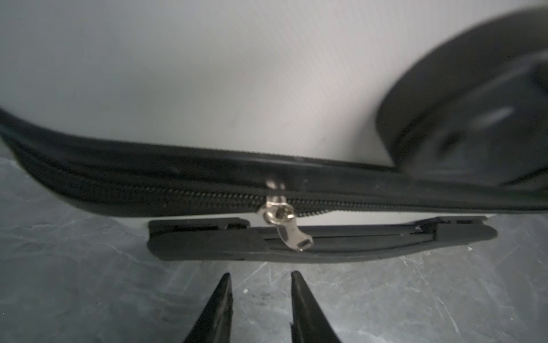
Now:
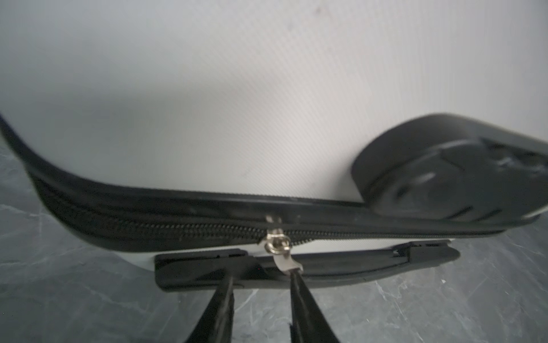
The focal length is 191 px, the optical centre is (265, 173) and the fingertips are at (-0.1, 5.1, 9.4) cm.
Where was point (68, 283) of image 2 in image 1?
[96, 243]
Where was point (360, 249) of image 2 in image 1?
[378, 223]
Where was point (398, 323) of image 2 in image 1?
[419, 287]
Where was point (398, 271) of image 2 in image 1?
[419, 249]
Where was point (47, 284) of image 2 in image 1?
[78, 244]
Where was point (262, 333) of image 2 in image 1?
[281, 292]
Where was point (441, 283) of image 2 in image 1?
[468, 251]
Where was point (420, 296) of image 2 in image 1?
[444, 262]
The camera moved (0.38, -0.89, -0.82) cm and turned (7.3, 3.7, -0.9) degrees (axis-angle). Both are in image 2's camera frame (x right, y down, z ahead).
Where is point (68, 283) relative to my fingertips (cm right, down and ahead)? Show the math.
Match in image 1: (96, 243)
Lens distortion: small
Without the rotation = (96, 243) rotated by (-7.3, -3.7, 0.9) degrees = (60, 275)
Disparity in x = 60 - 68 = -8 px, too small to triangulate
Depth by eye ~ 13.6 cm
Right of the camera ~ -14.1 cm
Down from the camera ~ 7.3 cm
Offset = (right, down, depth) - fingertips = (-14.1, 7.3, 13.6) - (-0.1, 5.1, 9.4) = (-14.0, 2.2, 4.2) cm
Would closing now pinch that exact spot? no
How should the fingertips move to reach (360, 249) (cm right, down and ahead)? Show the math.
Match in image 1: (378, 223)
Lens distortion: small
Without the rotation = (378, 223) rotated by (-7.3, -3.7, 0.9) degrees = (365, 249)
Disparity in x = 365 - 360 = 5 px, too small to triangulate
Depth by eye ~ 14.1 cm
Right of the camera ~ 7.0 cm
Down from the camera ~ 5.2 cm
Offset = (right, down, depth) - fingertips = (7.0, 5.2, 14.1) - (-0.1, 5.1, 9.4) = (7.1, 0.1, 4.7) cm
Would closing now pinch that exact spot? no
